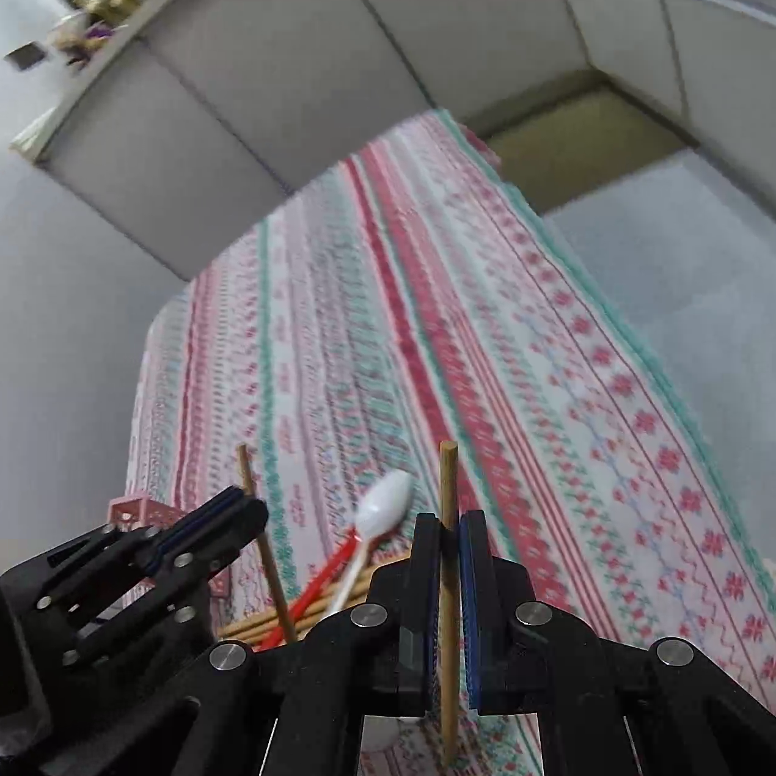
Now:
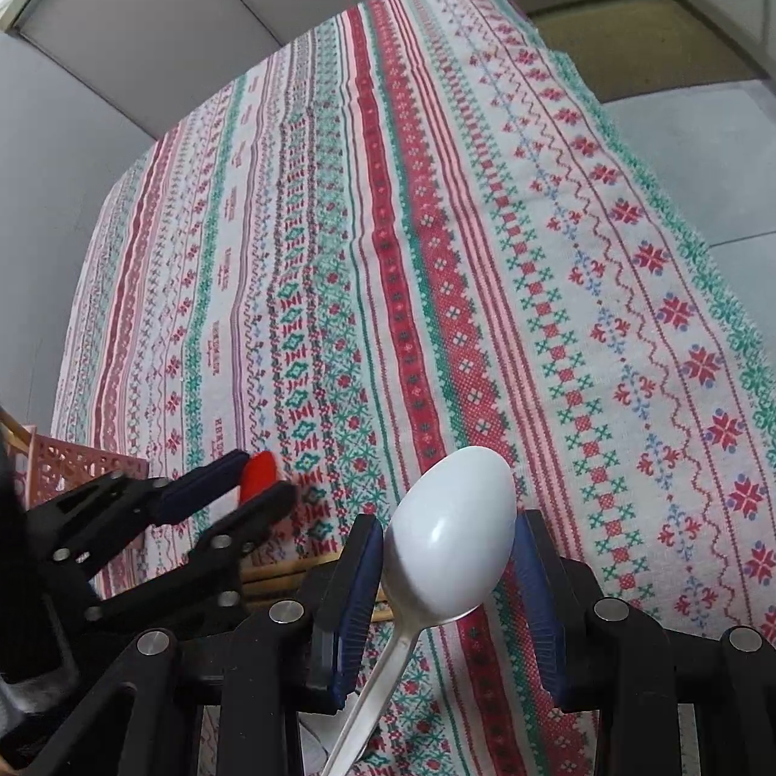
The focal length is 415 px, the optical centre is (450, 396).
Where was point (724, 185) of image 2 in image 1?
[670, 253]
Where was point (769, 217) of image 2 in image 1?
[713, 269]
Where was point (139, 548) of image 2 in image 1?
[225, 596]
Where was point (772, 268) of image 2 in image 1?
[721, 312]
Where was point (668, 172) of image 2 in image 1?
[621, 254]
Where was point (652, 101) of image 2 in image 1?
[601, 193]
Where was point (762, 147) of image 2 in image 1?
[699, 208]
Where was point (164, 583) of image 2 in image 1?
on the gripper
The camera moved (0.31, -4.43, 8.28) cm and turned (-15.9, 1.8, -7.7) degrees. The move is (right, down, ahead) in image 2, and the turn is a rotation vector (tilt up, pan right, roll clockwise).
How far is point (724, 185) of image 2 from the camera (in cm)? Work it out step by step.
In image 1: (670, 253)
Lens distortion: too large to triangulate
Estimated depth ≈ 40.4 cm
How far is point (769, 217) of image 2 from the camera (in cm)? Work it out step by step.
In image 1: (713, 269)
Lens distortion: too large to triangulate
Estimated depth ≈ 37.7 cm
